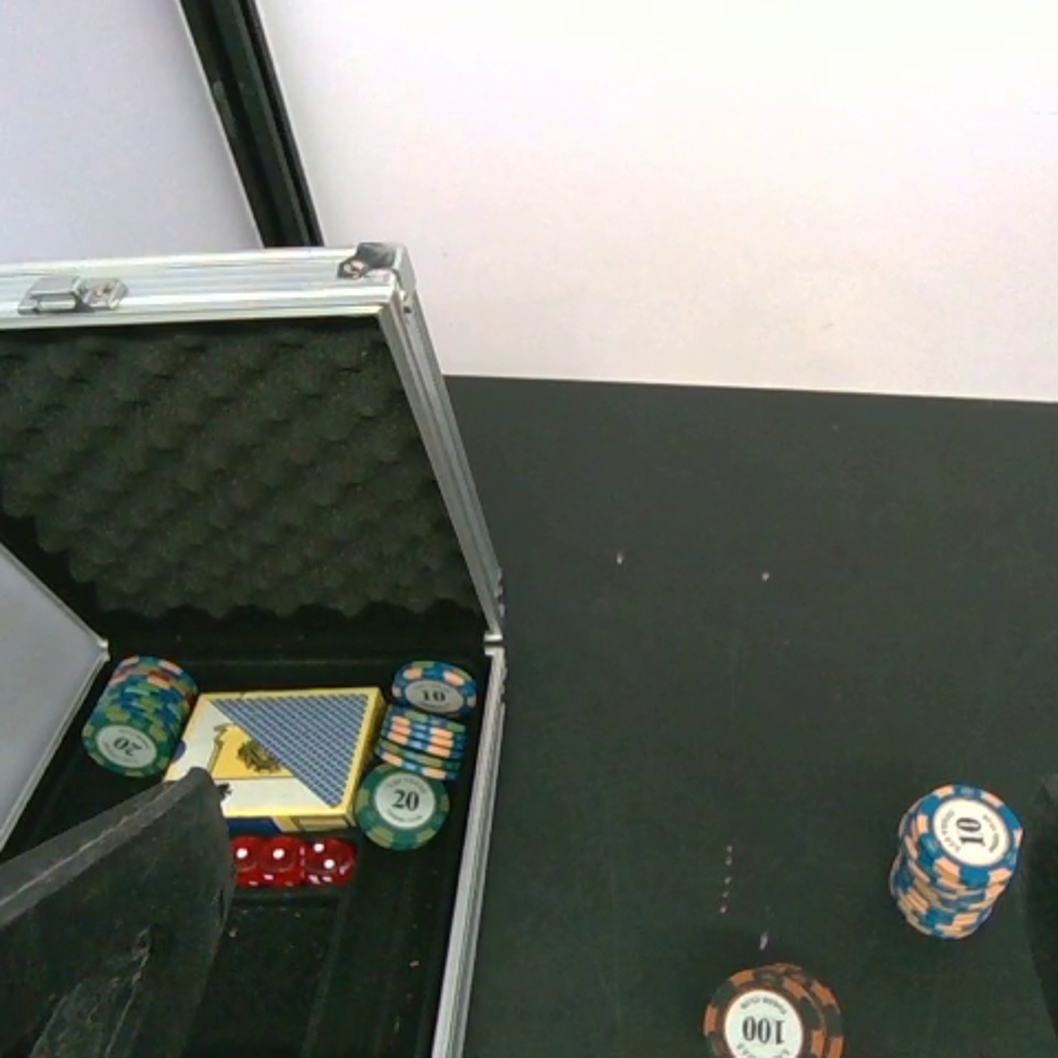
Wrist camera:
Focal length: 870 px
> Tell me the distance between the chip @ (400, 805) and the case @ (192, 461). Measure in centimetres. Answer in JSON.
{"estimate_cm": 17}
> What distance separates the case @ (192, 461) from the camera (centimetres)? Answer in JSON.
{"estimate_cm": 34}
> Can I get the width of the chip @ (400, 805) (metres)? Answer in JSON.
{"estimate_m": 0.04}
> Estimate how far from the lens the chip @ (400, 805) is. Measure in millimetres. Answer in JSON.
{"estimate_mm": 373}
